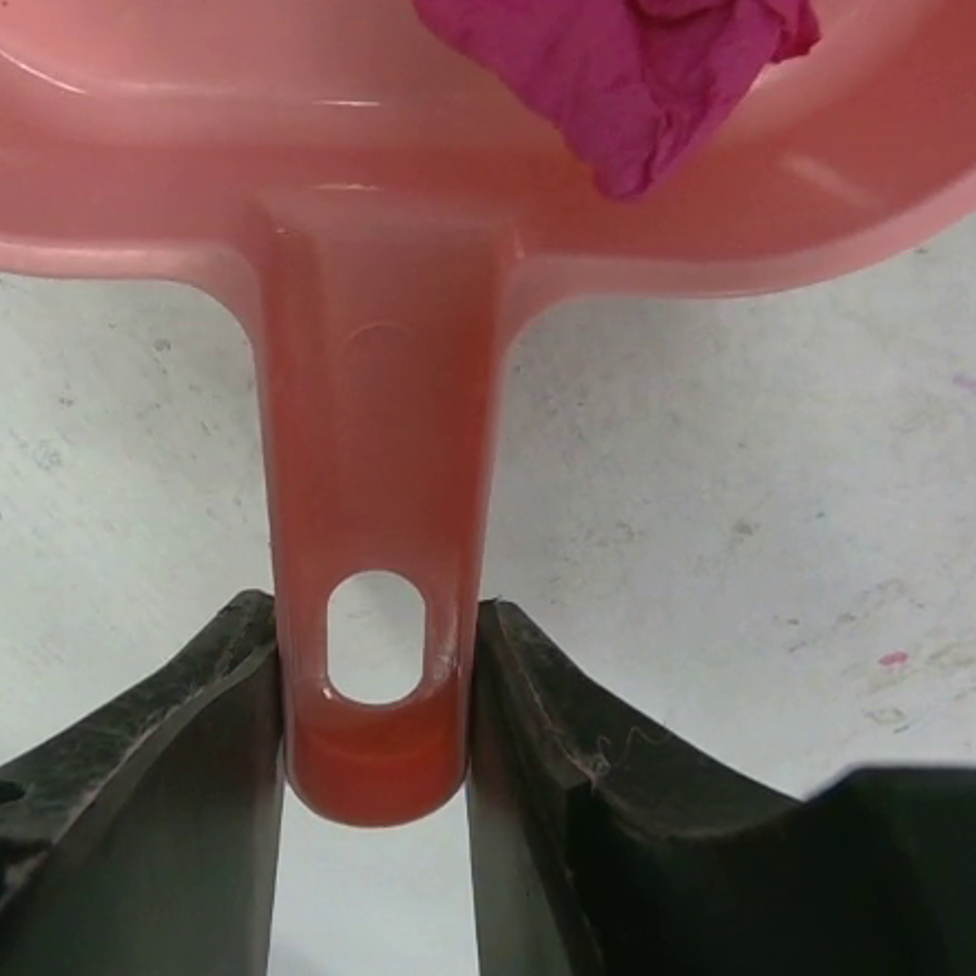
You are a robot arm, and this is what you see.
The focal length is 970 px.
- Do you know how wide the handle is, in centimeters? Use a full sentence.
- The breadth of the handle is about 2.5 centimetres.
